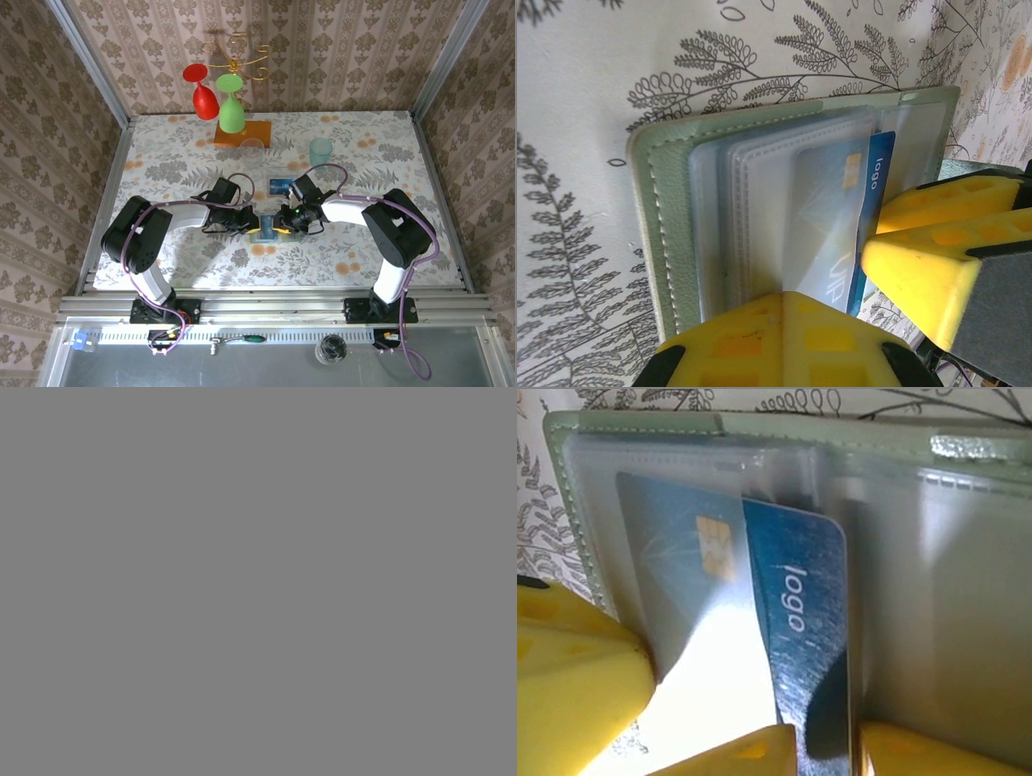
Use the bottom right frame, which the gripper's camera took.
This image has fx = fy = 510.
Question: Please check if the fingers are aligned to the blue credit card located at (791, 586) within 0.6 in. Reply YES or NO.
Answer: NO

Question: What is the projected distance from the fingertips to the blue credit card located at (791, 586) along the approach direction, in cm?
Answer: About 0.6 cm

